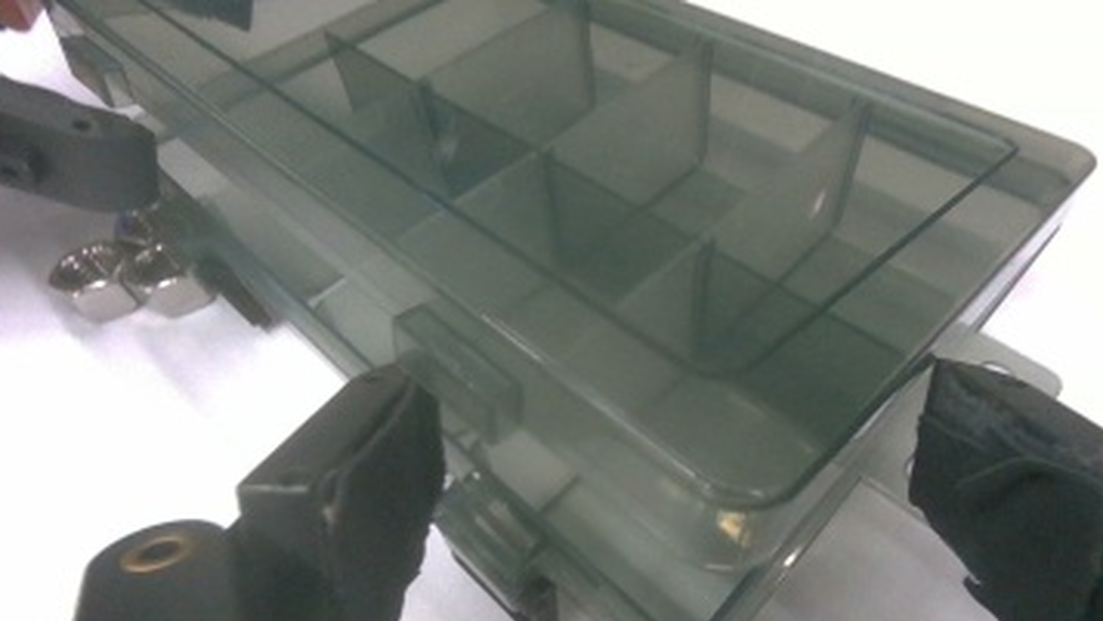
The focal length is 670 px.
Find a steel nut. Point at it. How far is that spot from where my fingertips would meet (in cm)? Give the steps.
Where the fingertips would meet: at (663, 409), depth: about 11.2 cm
Steel nut: at (84, 273), depth: about 18.7 cm
Ahead = object depth - fingertip depth = 18.7 - 11.2 = 7.5 cm
Right of the fingertips: about -15.6 cm
Down from the fingertips: about -3.4 cm
Straight-line distance = sqrt(ahead^2 + right^2 + down^2) = sqrt(7.5^2 + (-15.6)^2 + (-3.4)^2) = 17.6 cm
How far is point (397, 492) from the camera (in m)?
0.08
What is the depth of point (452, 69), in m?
0.19
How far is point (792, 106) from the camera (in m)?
0.18
